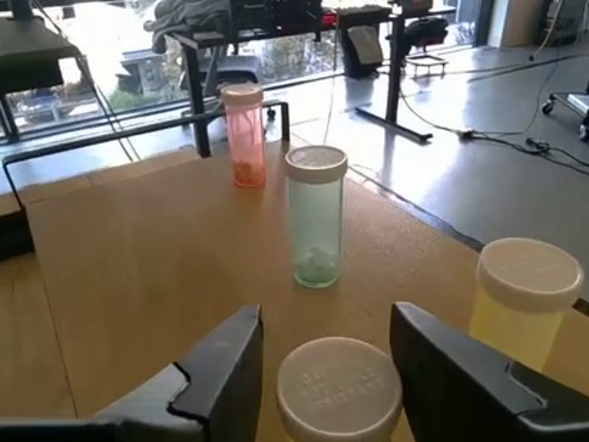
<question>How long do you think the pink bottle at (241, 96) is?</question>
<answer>I'd put the pink bottle at (241, 96) at 0.066 m.</answer>
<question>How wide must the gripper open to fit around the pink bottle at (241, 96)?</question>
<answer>Approximately 0.023 m.</answer>
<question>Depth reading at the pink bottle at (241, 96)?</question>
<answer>That's 0.280 m.</answer>
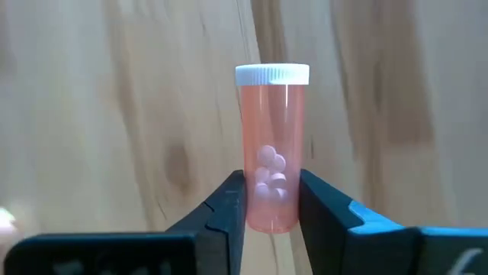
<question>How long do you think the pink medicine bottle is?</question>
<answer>I'd put the pink medicine bottle at 0.061 m.</answer>
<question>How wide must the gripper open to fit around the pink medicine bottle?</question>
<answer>Approximately 0.022 m.</answer>
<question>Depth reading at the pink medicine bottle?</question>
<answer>That's 0.085 m.</answer>
